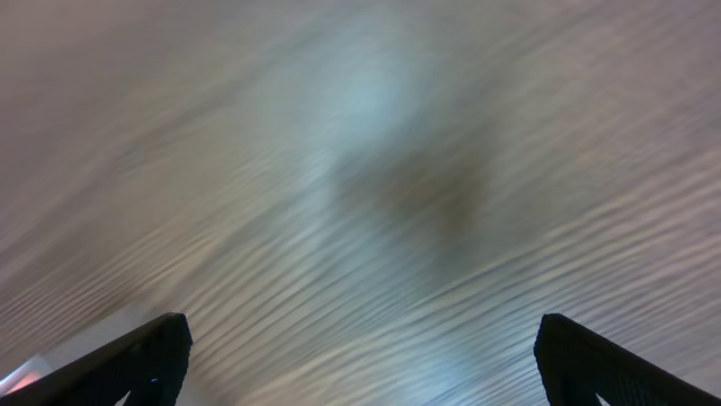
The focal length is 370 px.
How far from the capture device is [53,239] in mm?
302

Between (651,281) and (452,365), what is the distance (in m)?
0.15

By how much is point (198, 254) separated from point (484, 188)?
0.734 ft

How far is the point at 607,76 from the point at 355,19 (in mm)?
172

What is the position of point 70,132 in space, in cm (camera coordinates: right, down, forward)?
(-22.7, -5.4, 28.6)

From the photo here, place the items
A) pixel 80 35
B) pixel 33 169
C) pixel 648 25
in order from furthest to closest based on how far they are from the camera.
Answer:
1. pixel 33 169
2. pixel 80 35
3. pixel 648 25

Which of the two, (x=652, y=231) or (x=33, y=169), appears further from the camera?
(x=33, y=169)

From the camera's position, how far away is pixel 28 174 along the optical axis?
29.5 centimetres

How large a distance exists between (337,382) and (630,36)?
322 mm

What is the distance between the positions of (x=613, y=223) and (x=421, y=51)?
0.18m

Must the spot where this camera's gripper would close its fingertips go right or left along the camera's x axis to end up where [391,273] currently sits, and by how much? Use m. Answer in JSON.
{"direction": "right", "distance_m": 0.026}

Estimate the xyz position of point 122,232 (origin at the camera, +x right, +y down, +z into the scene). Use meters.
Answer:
(-0.190, 0.025, 0.294)

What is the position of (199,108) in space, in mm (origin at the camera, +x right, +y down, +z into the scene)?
(-117, -69, 271)

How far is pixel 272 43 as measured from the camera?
0.26 metres

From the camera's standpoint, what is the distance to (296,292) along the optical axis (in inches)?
11.20

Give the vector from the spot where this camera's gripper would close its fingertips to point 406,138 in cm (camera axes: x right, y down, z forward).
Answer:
(3.5, -7.9, 16.3)

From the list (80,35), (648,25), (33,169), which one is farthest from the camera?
(33,169)

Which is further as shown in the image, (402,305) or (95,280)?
(95,280)

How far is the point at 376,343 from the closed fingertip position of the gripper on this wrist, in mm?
204

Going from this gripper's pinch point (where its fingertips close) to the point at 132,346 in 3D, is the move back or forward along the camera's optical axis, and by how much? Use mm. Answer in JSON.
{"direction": "back", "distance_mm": 21}

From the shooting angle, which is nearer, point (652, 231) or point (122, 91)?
point (652, 231)

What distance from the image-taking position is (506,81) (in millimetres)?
245

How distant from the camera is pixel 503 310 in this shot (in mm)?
268

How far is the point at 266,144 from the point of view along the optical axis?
0.886 feet

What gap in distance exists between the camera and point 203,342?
300 millimetres

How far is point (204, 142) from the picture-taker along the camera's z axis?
0.28 metres

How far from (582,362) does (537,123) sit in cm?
20.6
